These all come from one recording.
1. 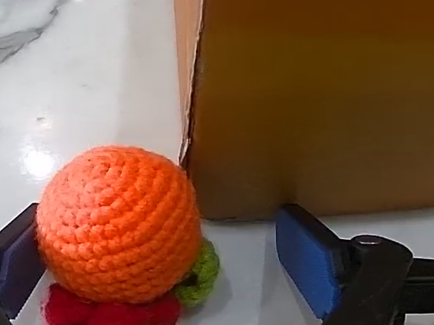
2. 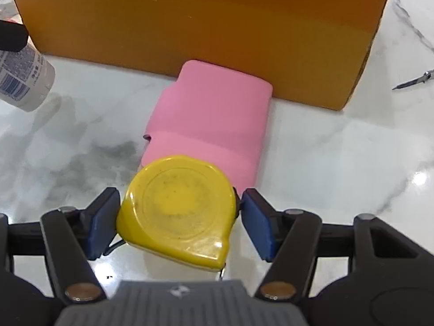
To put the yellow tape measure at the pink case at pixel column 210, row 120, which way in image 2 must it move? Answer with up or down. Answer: up
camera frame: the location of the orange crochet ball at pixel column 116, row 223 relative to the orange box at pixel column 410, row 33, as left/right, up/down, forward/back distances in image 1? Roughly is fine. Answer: left: 6 cm, down: 4 cm and forward: 1 cm
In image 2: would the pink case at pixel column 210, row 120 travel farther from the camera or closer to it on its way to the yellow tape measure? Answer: closer
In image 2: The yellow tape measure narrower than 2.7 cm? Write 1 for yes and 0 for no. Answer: 0
